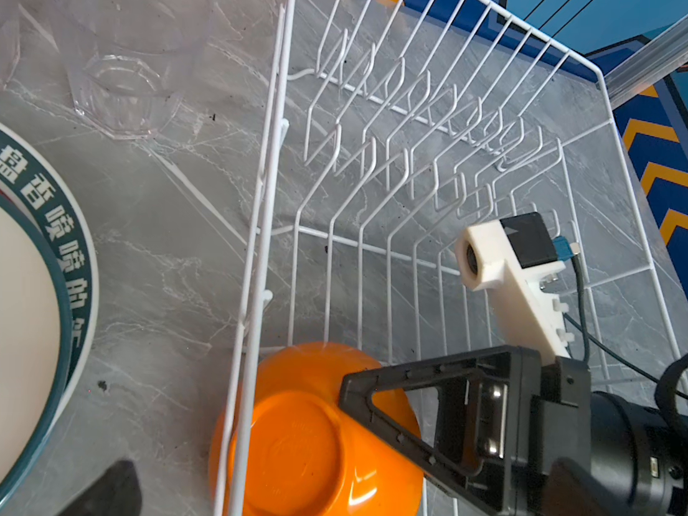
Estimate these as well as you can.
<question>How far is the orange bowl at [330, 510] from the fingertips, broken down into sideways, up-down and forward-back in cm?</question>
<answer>Left: 0.6 centimeters; down: 9.8 centimeters; forward: 5.8 centimeters</answer>
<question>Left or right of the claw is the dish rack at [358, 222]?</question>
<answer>Right</answer>
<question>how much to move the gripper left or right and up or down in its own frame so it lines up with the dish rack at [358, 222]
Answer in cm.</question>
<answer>Right: 1.5 centimeters; down: 5.7 centimeters</answer>
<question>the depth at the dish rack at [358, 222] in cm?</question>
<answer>35.8 centimeters</answer>
